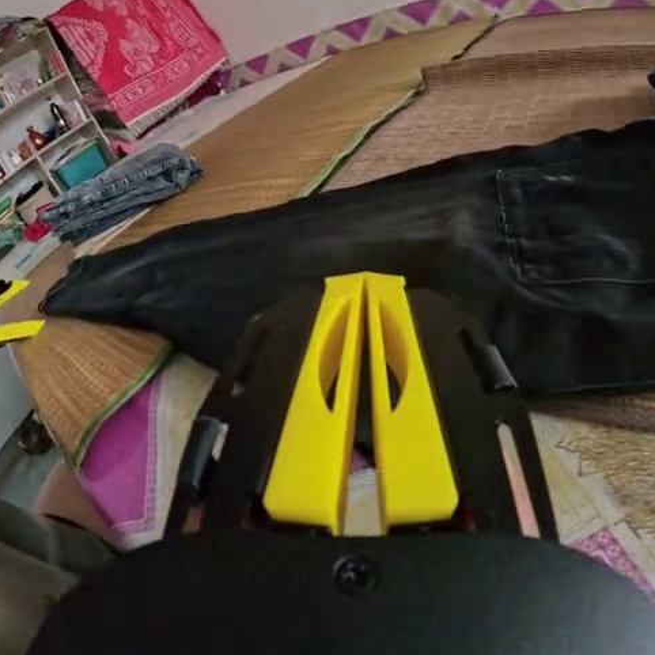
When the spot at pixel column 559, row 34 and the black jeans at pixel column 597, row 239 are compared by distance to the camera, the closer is the black jeans at pixel column 597, row 239.
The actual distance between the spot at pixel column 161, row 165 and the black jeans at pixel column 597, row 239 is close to 90 centimetres.
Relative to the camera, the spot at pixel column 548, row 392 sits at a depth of 21 centimetres.
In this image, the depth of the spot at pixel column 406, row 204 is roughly 41 centimetres.
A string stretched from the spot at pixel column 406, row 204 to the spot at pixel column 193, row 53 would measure 266 centimetres.
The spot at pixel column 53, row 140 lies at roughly 199 centimetres from the camera.
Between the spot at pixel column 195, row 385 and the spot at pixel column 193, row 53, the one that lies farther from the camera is the spot at pixel column 193, row 53.
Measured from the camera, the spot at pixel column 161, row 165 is 83 centimetres away.
